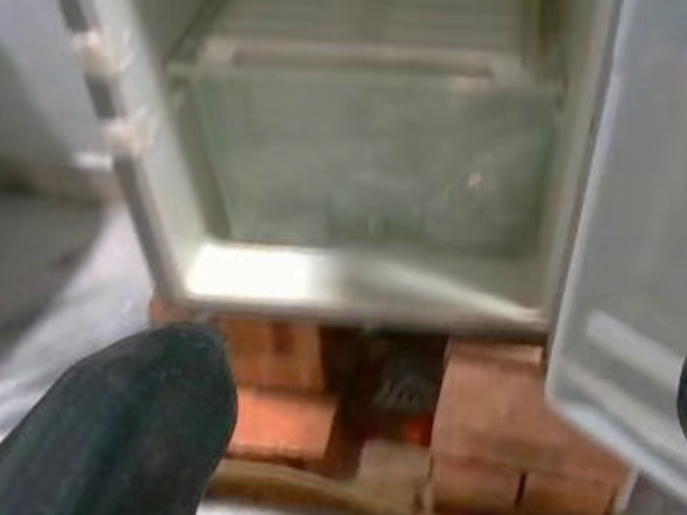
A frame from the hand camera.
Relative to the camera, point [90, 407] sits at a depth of 7.1 cm.
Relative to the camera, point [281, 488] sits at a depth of 86.3 cm.
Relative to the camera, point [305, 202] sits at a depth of 82.4 cm.
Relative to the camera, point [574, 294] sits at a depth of 54.1 cm.
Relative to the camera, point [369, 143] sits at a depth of 76.3 cm.
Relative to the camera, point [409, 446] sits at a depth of 91.8 cm.
